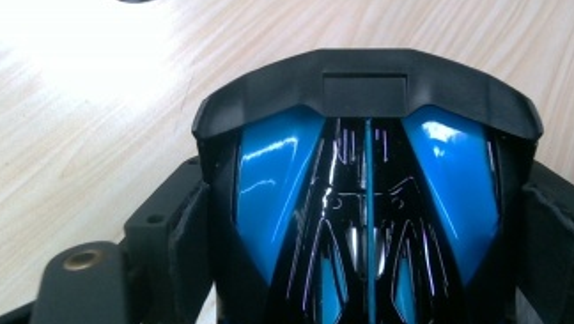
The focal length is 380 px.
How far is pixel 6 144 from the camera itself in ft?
0.74

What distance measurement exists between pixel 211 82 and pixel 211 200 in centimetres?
17.6

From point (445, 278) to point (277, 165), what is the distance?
1.53 inches

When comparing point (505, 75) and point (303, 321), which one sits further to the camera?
point (505, 75)

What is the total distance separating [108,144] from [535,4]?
0.31m

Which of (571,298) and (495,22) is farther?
(495,22)

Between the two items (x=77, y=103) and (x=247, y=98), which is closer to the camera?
(x=247, y=98)

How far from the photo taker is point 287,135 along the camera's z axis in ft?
0.24

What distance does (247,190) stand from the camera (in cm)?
7.6

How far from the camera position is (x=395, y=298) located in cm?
7.2

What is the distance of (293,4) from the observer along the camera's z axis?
0.907 ft

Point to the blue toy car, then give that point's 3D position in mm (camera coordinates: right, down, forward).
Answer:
[367,231], at (15, 13, 73)

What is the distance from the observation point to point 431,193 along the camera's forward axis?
71mm

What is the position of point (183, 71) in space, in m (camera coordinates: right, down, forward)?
(-0.066, -0.058, 0.249)

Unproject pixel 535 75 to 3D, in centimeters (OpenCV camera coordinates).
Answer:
(16.4, -5.7, 23.7)

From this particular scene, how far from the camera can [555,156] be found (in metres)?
0.21

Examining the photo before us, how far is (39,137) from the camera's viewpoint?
0.750 feet

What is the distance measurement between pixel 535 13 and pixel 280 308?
0.983 feet
